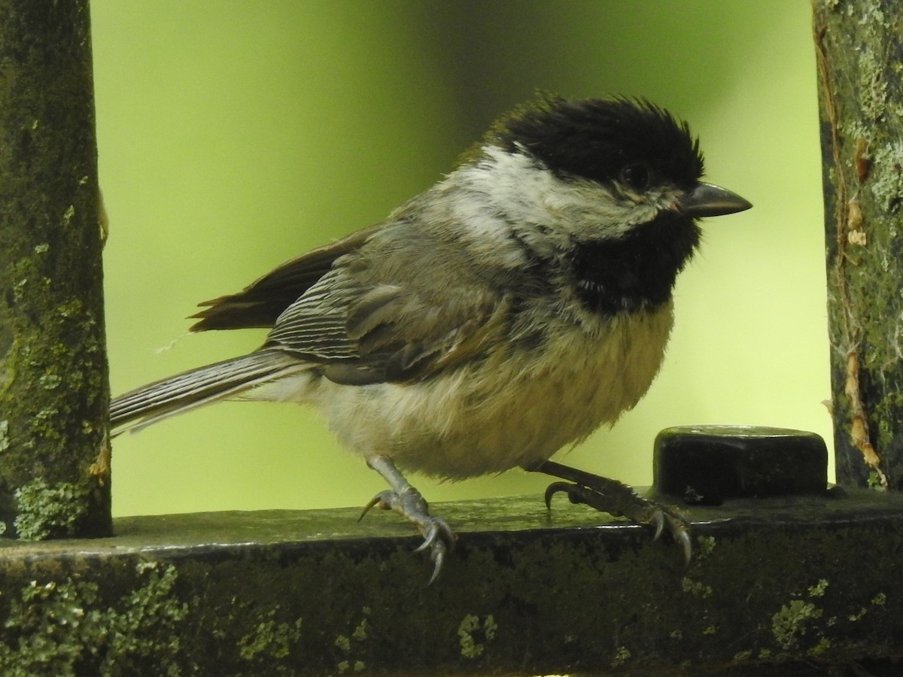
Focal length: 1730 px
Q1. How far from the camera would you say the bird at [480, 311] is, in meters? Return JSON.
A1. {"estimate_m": 0.267}

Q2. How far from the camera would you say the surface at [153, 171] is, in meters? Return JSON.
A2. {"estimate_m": 0.372}

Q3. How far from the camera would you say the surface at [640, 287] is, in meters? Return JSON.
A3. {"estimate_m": 0.273}

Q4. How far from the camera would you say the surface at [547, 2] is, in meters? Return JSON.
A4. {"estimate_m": 0.377}

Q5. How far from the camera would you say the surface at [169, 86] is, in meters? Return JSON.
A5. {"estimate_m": 0.372}

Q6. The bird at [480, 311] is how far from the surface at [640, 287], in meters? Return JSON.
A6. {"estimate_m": 0.026}

